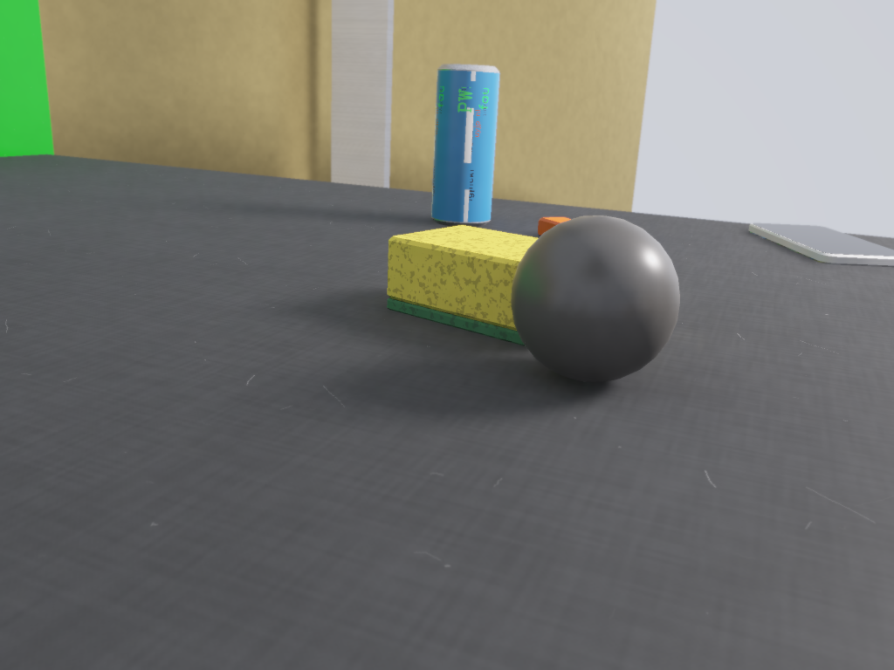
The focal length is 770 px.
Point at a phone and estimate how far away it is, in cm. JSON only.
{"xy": [825, 244], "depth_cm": 62.4}
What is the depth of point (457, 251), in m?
0.37
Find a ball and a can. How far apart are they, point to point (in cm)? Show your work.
Ball: pixel (595, 298), depth ≈ 27.9 cm
Can: pixel (464, 144), depth ≈ 65.0 cm
Offset across the image ≈ 15.2 cm
Depth offset = 65.0 - 27.9 = 37.1 cm
Distance = sqrt(offset across the image^2 + depth offset^2) = sqrt(15.2^2 + 37.1^2) = 40.1 cm
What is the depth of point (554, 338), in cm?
28.9
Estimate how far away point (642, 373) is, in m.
0.33
